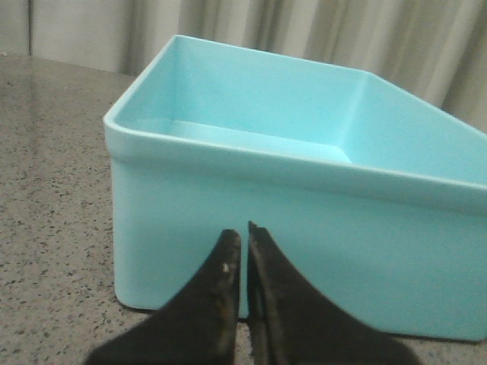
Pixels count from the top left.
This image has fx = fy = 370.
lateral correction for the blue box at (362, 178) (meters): right by 0.050
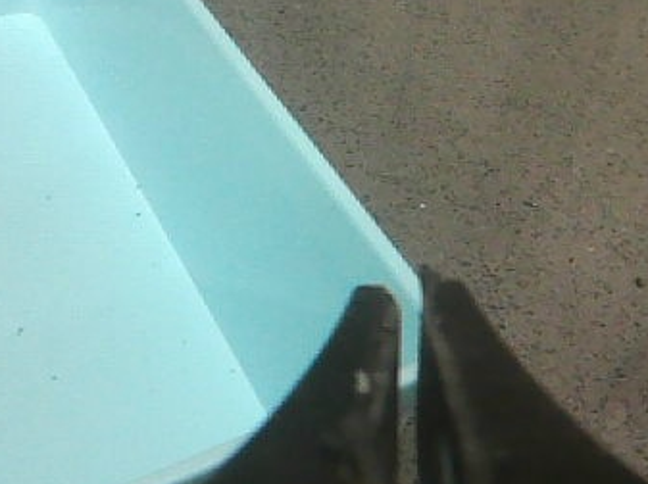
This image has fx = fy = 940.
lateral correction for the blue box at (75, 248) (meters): left by 0.112
